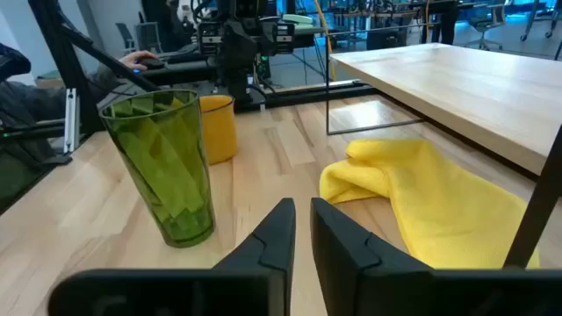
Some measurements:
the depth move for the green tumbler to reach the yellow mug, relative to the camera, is farther
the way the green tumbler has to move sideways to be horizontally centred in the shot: right.
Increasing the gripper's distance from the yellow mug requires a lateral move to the right.
